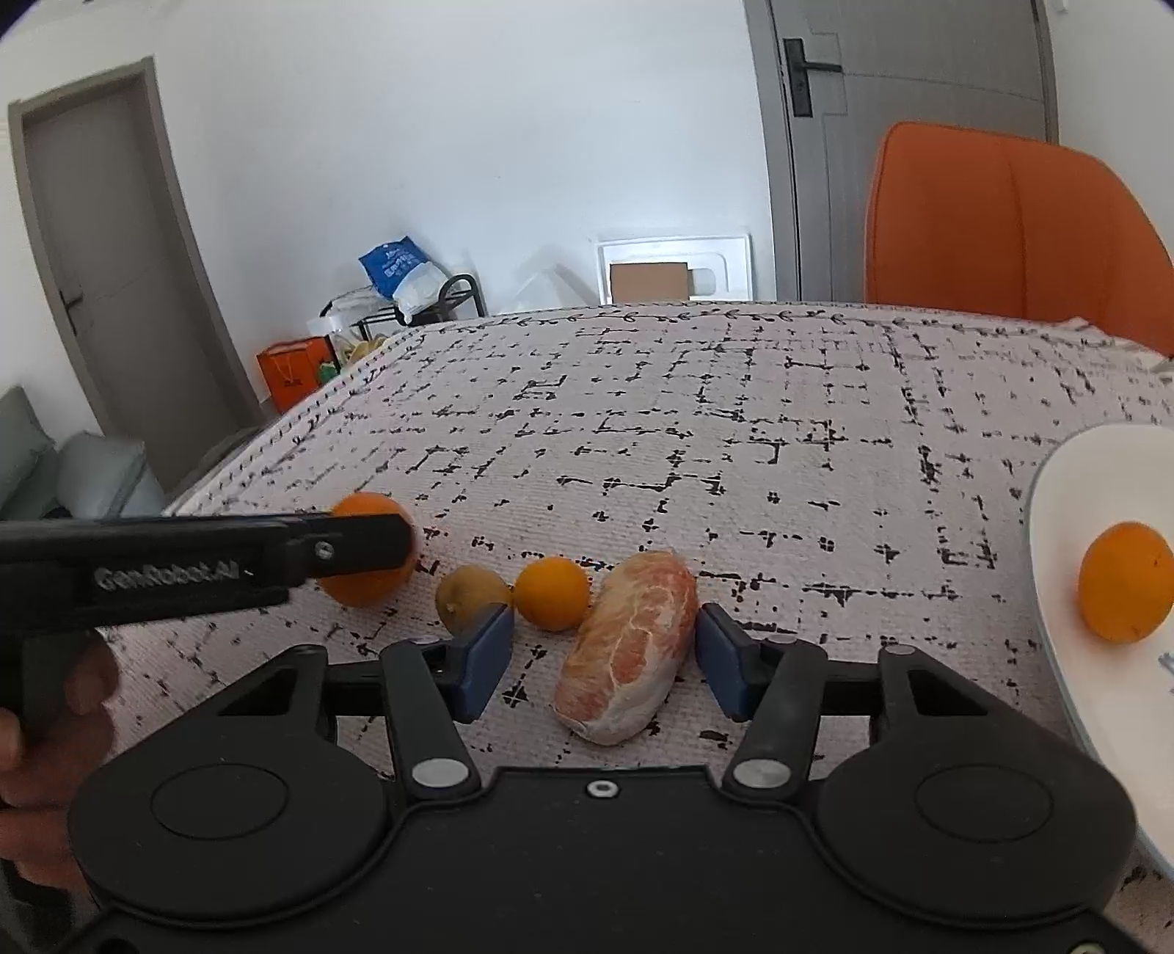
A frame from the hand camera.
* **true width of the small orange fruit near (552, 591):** 24mm.
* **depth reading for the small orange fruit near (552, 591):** 168mm.
